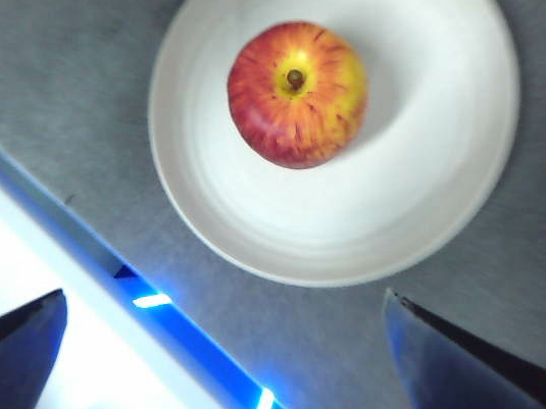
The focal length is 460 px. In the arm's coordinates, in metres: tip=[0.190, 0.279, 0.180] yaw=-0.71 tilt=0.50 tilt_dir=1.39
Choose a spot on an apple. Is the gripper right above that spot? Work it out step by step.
Apple: at (296, 81)
Where the gripper would land: (303, 278)
Offset right in the picture: about 0.004 m
Offset up in the picture: about 0.097 m
Picture right, in the arm's axes = (cos(yaw), sin(yaw)) = (cos(-0.71), sin(-0.71)) = (0.758, -0.652)
Picture up, in the arm's axes = (-sin(yaw), cos(yaw)) = (0.652, 0.758)
Move = offset right * picture right + offset up * picture up = 0.004 * (0.758, -0.652) + 0.097 * (0.652, 0.758) = (0.066, 0.071) m
Target = tip + move = (0.190, 0.279) + (0.066, 0.071) = (0.256, 0.350) m
Distance to move = sqrt(0.066^2 + 0.071^2) = 0.097 m
Lined up (within 0.02 m)? 0.097 >= 0.02, so no
